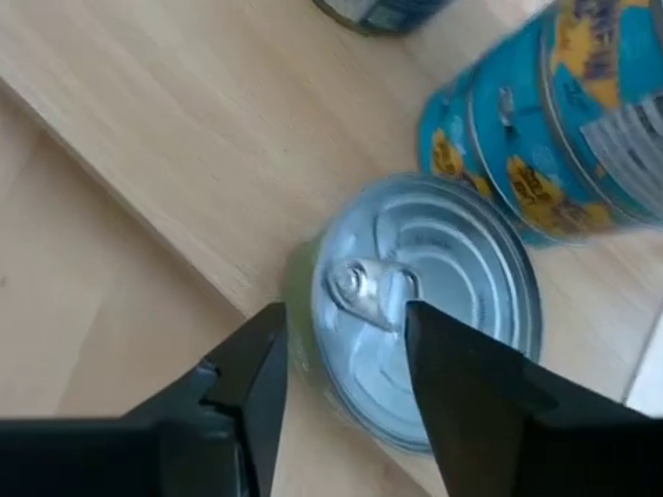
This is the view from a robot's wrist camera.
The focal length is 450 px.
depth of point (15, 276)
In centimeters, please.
About 15.6 cm.
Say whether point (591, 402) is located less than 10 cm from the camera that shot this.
Yes
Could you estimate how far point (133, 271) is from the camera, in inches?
It's about 6.9 in away.
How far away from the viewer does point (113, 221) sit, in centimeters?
About 17.4 cm.
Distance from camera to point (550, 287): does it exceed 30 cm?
No
